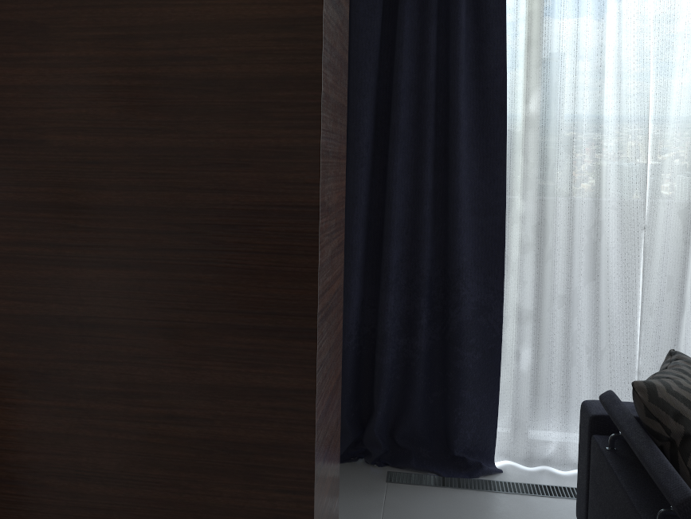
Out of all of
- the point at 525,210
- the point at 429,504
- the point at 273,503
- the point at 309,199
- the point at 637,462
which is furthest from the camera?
the point at 525,210

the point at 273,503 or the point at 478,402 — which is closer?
the point at 273,503

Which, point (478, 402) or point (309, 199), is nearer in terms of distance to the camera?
point (309, 199)

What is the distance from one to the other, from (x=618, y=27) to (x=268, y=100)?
2.07m

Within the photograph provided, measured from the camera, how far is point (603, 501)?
7.89 ft

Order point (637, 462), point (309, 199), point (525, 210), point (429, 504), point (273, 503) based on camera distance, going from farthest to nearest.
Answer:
point (525, 210) → point (429, 504) → point (637, 462) → point (273, 503) → point (309, 199)

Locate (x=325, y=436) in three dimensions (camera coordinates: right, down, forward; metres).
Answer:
(-0.05, 0.44, 1.80)

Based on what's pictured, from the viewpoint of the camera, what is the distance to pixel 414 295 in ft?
10.6

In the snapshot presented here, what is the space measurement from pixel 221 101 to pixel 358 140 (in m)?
1.59

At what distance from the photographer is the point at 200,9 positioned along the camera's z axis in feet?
5.06

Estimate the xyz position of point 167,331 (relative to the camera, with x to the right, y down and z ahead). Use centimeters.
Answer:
(-42, 17, 165)

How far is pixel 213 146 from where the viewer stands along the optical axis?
5.19 feet

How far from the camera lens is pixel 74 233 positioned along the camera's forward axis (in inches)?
65.0

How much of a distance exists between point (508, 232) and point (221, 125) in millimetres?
1913

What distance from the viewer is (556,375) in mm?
3277

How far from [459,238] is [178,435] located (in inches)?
70.1

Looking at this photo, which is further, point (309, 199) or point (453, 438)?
point (453, 438)

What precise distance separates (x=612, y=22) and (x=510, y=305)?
1.33 metres

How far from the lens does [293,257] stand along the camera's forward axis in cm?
159

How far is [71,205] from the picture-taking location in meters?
1.64

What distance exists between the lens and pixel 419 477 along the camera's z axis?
10.6ft

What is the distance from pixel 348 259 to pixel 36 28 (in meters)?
1.83

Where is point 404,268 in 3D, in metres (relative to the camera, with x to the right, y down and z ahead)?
(0.27, 0.04, 3.22)
